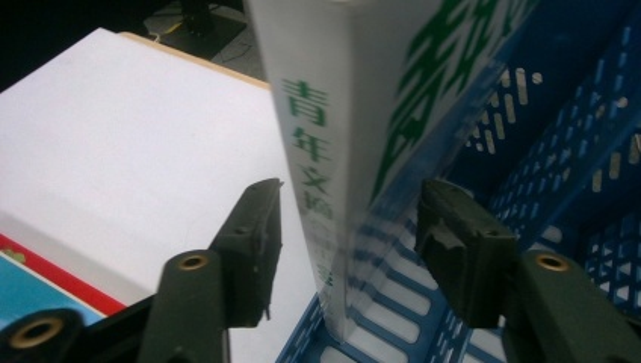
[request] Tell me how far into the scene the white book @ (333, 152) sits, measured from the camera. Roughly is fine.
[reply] Estimated at 6 centimeters.
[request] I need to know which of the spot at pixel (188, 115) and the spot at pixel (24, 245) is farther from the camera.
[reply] the spot at pixel (188, 115)
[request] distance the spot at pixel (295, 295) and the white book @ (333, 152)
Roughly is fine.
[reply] Close to 24 centimeters.
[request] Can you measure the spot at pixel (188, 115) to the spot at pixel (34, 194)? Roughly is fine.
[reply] My estimate is 18 centimeters.
